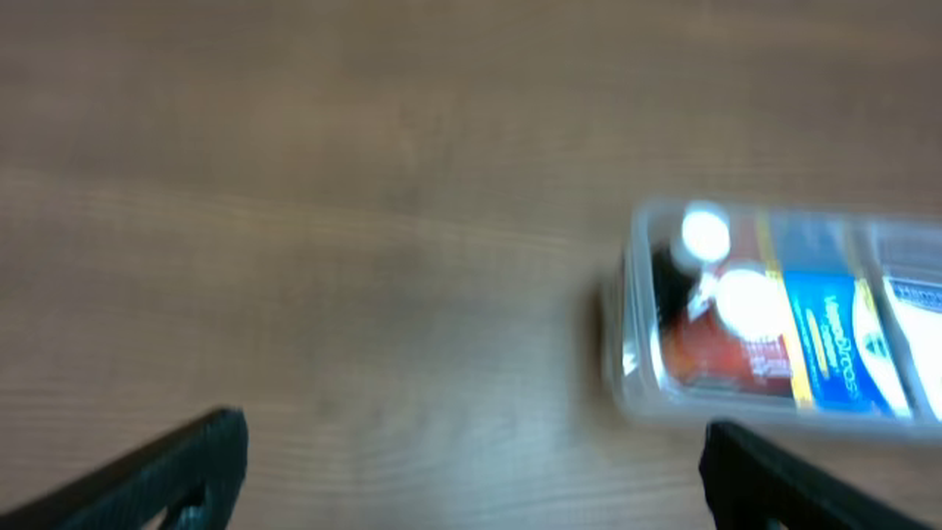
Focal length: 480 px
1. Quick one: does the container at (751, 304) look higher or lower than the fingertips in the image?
higher
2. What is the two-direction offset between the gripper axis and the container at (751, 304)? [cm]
14.4 cm to the right / 5.3 cm down
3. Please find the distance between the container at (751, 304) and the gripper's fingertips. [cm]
20.9 cm
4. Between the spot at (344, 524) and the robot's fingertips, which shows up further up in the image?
the robot's fingertips
